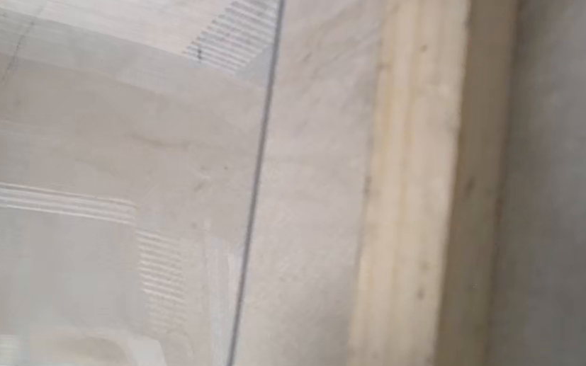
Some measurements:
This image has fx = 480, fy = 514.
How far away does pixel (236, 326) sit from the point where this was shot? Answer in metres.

approx. 0.124 m

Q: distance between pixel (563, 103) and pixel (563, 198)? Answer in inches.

approx. 0.6 in

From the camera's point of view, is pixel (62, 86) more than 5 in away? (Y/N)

Y

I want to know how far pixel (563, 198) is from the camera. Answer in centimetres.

approx. 9.2 cm

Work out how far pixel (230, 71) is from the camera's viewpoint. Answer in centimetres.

approx. 14.5 cm

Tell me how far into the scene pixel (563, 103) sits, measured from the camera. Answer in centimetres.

approx. 9.6 cm

